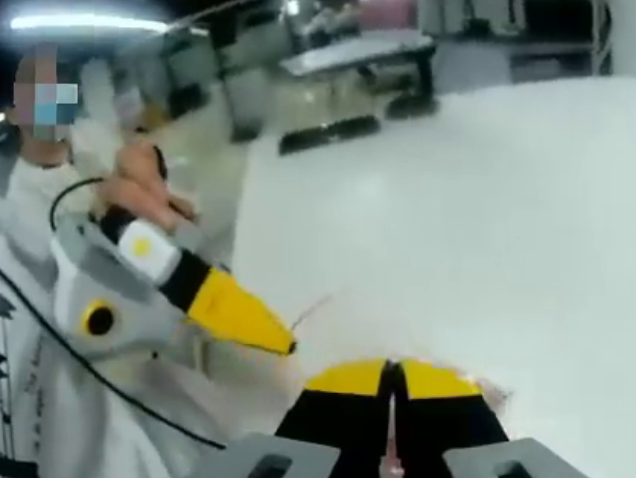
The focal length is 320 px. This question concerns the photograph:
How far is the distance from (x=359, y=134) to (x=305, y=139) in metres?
0.096

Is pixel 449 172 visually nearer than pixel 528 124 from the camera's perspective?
Yes

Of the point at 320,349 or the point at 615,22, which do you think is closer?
the point at 320,349

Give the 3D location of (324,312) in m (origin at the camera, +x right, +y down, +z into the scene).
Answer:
(0.004, 0.051, 0.218)

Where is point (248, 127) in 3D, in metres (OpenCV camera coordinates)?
(-0.922, -1.384, 3.861)

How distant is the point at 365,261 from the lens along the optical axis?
251 mm

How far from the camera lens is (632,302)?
0.134m

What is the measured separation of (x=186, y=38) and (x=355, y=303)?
4.492m

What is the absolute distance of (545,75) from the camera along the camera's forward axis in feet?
5.268

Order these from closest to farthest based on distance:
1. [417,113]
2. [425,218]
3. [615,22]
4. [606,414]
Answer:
[606,414]
[425,218]
[417,113]
[615,22]

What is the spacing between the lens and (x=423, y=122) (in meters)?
0.487

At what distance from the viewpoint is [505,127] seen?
0.409 metres

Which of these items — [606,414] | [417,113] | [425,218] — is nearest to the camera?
[606,414]

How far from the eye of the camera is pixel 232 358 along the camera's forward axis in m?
0.199

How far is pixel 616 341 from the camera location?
0.401 feet

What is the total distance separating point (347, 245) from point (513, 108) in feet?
1.496

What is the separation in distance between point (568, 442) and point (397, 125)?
0.497 m

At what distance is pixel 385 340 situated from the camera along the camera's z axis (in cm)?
18.7

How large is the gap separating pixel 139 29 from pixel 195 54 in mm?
991

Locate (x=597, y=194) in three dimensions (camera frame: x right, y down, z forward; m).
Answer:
(0.273, -0.040, 0.228)

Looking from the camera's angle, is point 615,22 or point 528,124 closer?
point 528,124

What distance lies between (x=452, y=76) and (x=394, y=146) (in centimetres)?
229.6

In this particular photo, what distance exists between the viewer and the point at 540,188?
26.3 centimetres
